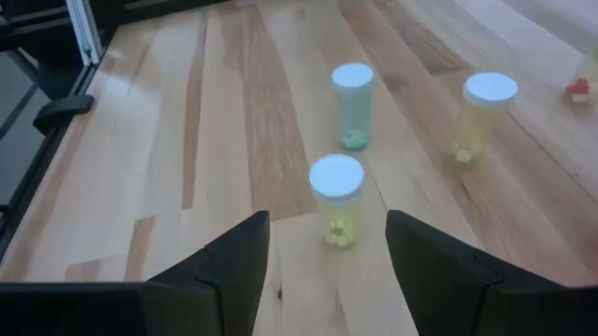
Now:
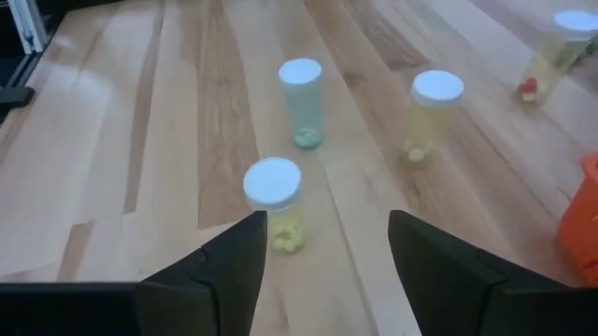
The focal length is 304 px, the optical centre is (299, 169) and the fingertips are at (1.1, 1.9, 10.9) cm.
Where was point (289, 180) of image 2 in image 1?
[352, 175]
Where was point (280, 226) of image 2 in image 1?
[333, 222]
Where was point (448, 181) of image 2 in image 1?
[497, 182]
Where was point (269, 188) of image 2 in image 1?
[333, 182]
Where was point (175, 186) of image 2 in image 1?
[228, 184]
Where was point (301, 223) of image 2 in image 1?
[354, 219]
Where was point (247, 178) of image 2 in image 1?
[312, 173]
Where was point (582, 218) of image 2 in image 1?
out of view
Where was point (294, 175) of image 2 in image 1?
[357, 170]
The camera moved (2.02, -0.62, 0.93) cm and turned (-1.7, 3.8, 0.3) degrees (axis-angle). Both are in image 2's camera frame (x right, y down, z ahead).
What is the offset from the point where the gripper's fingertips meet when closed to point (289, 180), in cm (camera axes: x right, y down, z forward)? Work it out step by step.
Match in image 1: (352, 175)
Lens distortion: small
With the camera's turn undone = (352, 175) rotated by (1.7, -3.8, -0.3) degrees = (331, 166)
Parallax in x = 331 - 289 = 42 px
Pixels from centre = 331 - 299 = 32 px
Depth = (focal length * move right - pixels from centre * move ahead) / parallax = (304 * 2.02 - 32 * 0.93) / 42 = (614.08 - 29.76) / 42 = 584.32 / 42 = 13.9 cm
Right of the camera = (x - centre x) * depth / focal length = (289 - 299) * 13.9 / 304 = -0.5 cm
Down from the camera = (y - centre y) * depth / focal length = (180 - 169) * 13.9 / 304 = 0.5 cm
From the fingertips = (right, down, depth) - fingertips = (-0.5, 0.5, 13.9) - (1.1, 1.9, 10.9) = (-1.6, -1.4, 3.0) cm
Between the fingers? no
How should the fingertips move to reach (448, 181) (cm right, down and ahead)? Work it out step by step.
Match in image 1: (497, 182)
Lens distortion: small, but the parallax is too slight for a reliable depth
Depth ≈ 19.9 cm
Right of the camera = (x - centre x) * depth / focal length = (448 - 299) * 19.9 / 304 = 9.8 cm
Down from the camera = (y - centre y) * depth / focal length = (181 - 169) * 19.9 / 304 = 0.8 cm
From the fingertips = (right, down, depth) - fingertips = (9.8, 0.8, 19.9) - (1.1, 1.9, 10.9) = (8.7, -1.1, 9.0) cm
Between the fingers? no
